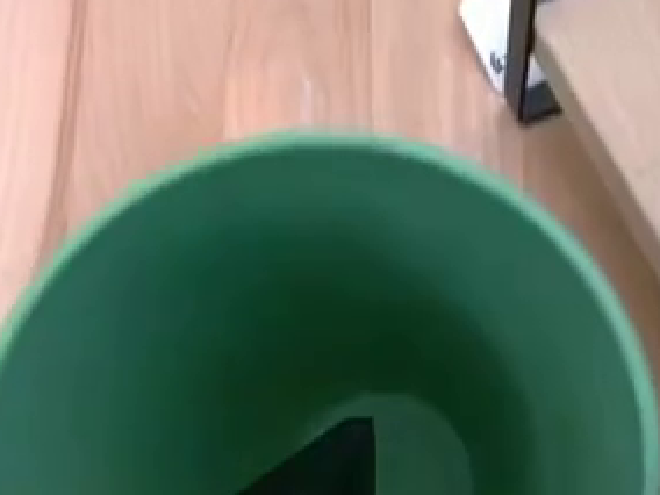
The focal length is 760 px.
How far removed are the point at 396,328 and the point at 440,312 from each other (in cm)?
2.0

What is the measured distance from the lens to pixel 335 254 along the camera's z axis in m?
0.131

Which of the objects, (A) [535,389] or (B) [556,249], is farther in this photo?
(A) [535,389]

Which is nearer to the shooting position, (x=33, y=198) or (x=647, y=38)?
(x=647, y=38)

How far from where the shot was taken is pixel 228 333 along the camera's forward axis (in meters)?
0.140

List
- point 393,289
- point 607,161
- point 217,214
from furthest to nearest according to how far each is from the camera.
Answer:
point 607,161 > point 393,289 > point 217,214

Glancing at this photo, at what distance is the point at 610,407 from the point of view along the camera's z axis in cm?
9.3

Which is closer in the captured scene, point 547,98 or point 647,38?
point 647,38

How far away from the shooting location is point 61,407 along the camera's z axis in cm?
10.8

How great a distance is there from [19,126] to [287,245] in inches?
6.47

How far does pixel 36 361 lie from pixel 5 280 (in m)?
0.152

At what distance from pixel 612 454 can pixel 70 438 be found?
75 mm

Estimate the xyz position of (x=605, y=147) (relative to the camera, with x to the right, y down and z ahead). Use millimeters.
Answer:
(68, -25, 180)

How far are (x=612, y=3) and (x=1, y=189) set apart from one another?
0.190 meters

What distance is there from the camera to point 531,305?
0.110 m

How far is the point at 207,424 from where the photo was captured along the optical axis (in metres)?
0.148

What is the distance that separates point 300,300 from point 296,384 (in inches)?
1.44

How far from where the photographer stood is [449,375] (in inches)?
6.65

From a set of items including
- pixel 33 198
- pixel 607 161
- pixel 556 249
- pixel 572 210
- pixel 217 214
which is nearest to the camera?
pixel 556 249

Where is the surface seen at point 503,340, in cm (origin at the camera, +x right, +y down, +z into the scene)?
(3.1, 1.6, 12.9)

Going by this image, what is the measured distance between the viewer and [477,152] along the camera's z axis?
0.232 metres

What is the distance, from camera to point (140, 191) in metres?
0.103

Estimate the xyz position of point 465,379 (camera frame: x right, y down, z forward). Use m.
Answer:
(0.030, 0.029, 0.163)
